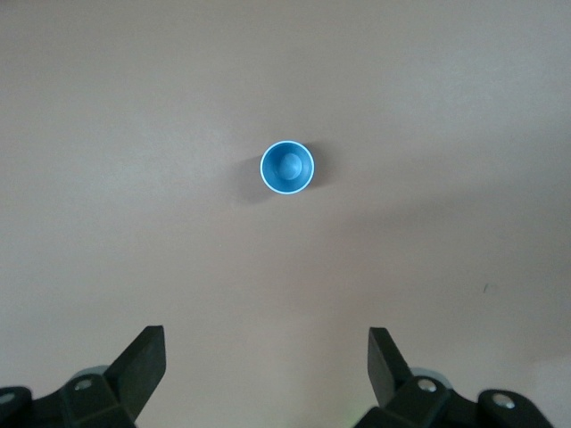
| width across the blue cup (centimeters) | 8.7 |
